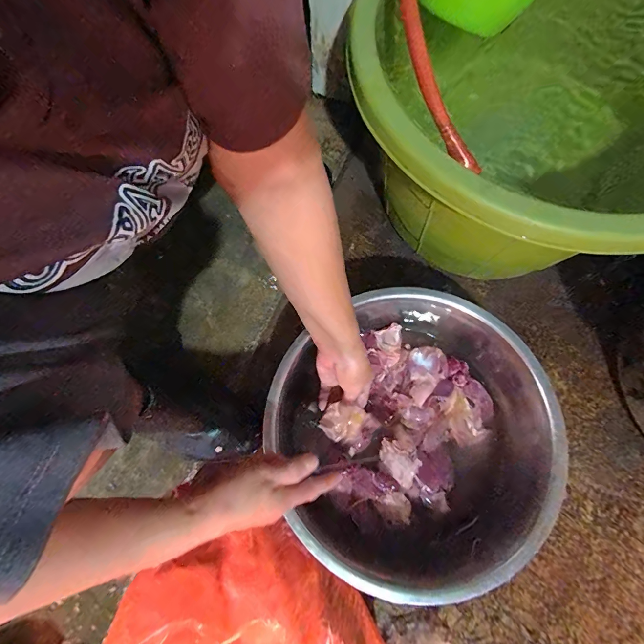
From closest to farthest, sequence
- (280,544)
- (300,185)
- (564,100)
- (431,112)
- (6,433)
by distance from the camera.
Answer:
(6,433) → (300,185) → (431,112) → (280,544) → (564,100)

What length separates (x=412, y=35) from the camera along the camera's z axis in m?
0.387

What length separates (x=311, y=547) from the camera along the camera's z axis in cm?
40.8

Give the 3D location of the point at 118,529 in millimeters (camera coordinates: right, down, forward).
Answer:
(-166, 170, 296)

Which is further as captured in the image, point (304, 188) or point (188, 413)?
point (188, 413)

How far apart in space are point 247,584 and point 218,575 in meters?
0.038

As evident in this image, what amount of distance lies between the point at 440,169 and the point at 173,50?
0.857ft

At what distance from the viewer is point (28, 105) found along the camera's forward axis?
155 millimetres

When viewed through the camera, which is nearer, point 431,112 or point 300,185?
point 300,185

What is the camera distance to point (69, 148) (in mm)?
173

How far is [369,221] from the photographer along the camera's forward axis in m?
0.663

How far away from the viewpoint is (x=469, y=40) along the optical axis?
51.2 centimetres

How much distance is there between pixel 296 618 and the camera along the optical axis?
391 millimetres

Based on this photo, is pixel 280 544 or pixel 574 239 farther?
pixel 280 544

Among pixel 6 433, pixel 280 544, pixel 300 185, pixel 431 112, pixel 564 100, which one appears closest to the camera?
pixel 6 433

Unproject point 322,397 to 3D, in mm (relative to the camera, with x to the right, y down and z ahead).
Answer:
(0, 108, 516)

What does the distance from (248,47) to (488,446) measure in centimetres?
54.7

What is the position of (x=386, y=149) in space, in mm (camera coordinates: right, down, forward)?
(70, -186, 390)

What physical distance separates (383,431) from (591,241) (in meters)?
0.348

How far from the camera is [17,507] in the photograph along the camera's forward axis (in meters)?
0.147

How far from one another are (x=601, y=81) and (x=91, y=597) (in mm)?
951

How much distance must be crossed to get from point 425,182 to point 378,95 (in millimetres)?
107

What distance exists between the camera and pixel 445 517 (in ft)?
1.648
